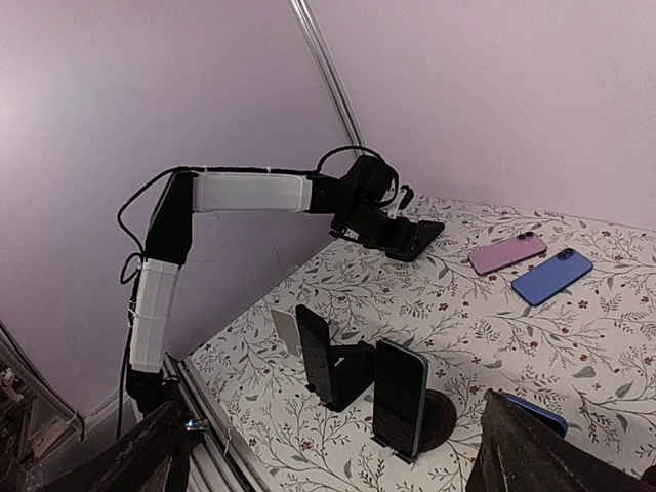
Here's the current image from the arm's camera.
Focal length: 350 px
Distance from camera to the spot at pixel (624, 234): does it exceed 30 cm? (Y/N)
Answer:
Y.
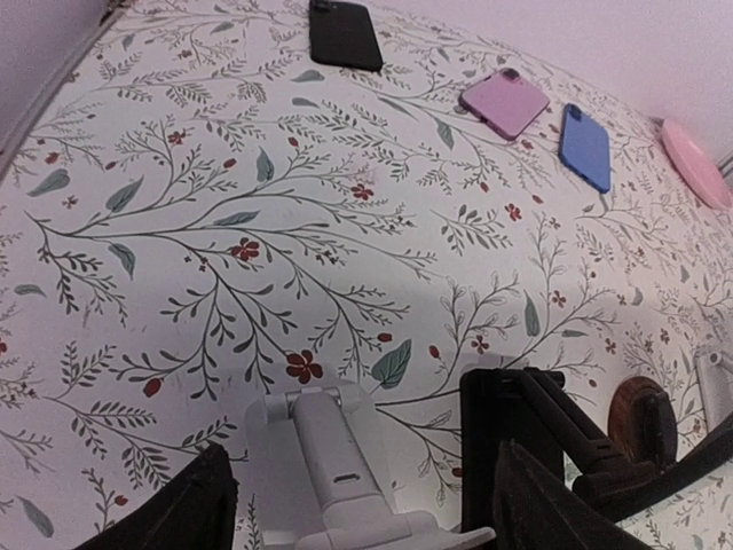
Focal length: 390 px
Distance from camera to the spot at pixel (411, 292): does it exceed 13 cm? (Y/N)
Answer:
Y.
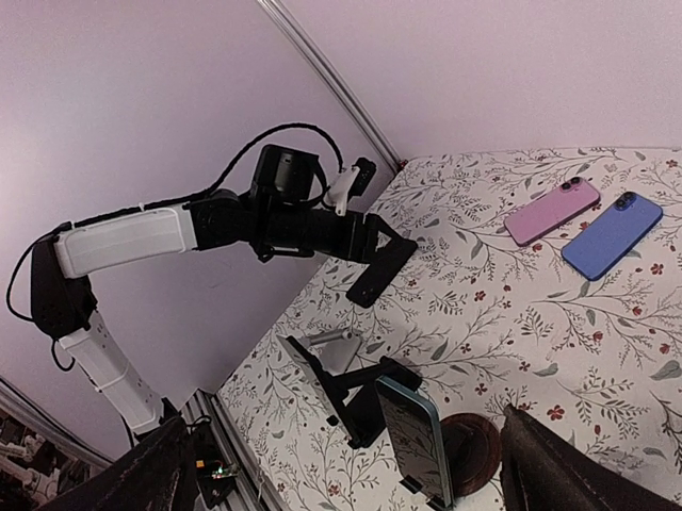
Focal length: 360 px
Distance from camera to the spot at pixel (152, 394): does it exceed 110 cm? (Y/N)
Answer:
N.
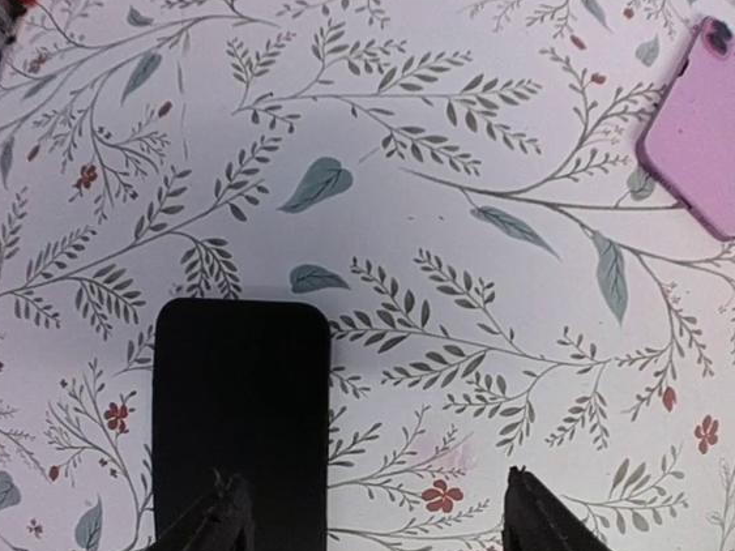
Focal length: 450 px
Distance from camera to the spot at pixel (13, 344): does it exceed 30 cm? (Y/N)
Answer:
N.
